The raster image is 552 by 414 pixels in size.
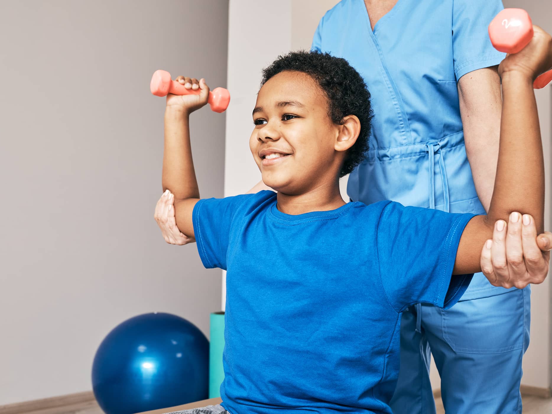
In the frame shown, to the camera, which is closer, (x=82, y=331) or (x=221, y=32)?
(x=82, y=331)

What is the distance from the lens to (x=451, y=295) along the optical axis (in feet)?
2.35

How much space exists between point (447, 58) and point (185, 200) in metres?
0.57

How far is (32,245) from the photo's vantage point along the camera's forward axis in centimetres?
271

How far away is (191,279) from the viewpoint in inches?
137

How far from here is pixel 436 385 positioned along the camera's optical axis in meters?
2.91

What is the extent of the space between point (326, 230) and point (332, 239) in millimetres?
27

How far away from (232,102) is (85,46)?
1208 millimetres

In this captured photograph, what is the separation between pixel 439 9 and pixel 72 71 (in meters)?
2.49

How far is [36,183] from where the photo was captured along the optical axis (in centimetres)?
274

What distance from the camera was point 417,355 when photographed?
982 mm

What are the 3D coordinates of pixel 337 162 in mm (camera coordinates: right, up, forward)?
(111, 81, 933)

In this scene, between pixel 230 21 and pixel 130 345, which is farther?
pixel 230 21

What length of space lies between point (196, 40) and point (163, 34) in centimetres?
27

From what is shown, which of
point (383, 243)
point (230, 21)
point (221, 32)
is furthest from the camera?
point (221, 32)

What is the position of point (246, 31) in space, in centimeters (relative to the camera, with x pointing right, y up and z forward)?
(-13, 77, 226)

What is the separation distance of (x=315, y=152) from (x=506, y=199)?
343mm

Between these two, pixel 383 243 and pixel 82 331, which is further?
pixel 82 331

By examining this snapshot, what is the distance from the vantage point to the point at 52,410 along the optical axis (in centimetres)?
271

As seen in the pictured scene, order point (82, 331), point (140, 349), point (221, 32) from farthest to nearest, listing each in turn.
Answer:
point (221, 32) → point (82, 331) → point (140, 349)

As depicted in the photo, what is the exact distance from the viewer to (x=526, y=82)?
2.02ft

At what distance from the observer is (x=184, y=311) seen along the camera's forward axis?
344cm

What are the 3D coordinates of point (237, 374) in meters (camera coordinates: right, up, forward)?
(-0.06, -0.27, 0.84)
